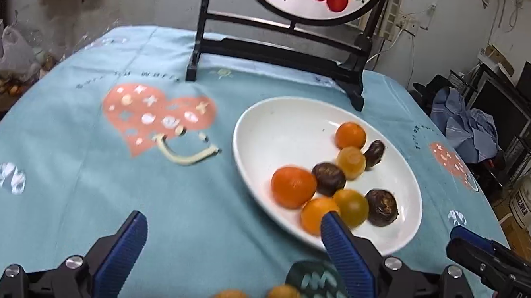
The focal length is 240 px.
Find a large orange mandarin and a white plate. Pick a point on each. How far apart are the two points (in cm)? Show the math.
Large orange mandarin: pixel (293, 185), depth: about 21.7 cm
White plate: pixel (280, 131), depth: about 32.7 cm
Gap in the image plane: about 5.6 cm
Depth gap = 32.7 - 21.7 = 11.0 cm
Distance = sqrt(gap in the image plane^2 + depth gap^2) = sqrt(5.6^2 + 11.0^2) = 12.3 cm
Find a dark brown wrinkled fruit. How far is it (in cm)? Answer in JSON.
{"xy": [384, 210], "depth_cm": 22.2}
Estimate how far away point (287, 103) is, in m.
0.348
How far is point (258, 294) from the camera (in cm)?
17.0
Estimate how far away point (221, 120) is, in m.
0.326
